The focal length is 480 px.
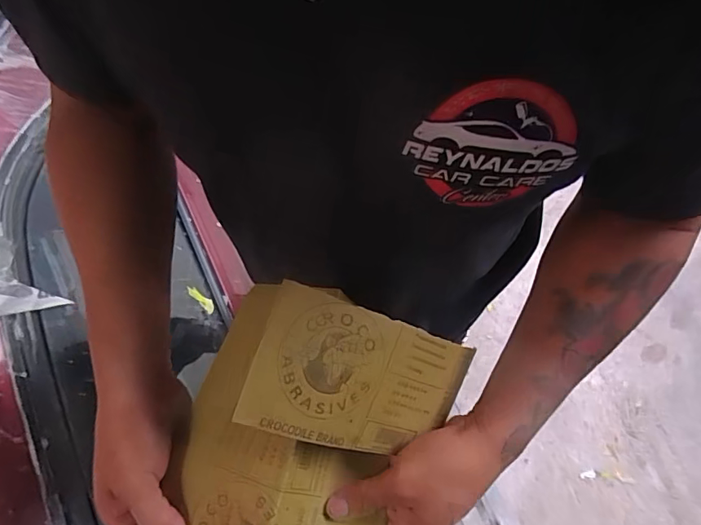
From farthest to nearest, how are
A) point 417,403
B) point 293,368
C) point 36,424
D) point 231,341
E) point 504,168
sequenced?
point 36,424, point 231,341, point 417,403, point 293,368, point 504,168

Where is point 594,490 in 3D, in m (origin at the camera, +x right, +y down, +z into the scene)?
(0.990, 0.924, 1.952)

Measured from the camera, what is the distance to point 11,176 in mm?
718

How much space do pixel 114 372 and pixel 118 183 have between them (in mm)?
148

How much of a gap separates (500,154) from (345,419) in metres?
0.19

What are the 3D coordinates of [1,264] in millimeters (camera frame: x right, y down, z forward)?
(-457, 3, 630)

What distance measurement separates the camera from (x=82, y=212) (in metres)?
0.37

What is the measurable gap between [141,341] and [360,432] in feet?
0.57

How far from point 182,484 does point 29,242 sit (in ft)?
1.76

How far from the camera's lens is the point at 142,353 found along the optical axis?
34.9cm

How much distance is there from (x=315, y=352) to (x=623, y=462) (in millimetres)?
2219

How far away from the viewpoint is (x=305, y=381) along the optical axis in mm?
305

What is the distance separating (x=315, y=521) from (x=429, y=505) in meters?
0.08

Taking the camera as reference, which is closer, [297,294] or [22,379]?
[297,294]

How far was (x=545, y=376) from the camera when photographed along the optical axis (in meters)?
0.34

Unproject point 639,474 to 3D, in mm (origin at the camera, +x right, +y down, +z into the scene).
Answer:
(1226, 901, 2041)

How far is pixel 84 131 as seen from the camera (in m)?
0.37

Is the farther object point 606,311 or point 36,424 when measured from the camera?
point 36,424

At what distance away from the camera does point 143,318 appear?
0.37 m

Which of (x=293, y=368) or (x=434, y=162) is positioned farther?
(x=293, y=368)

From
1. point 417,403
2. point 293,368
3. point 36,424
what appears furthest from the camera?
point 36,424

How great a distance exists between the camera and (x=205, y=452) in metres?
0.34

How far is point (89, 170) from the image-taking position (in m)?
0.37
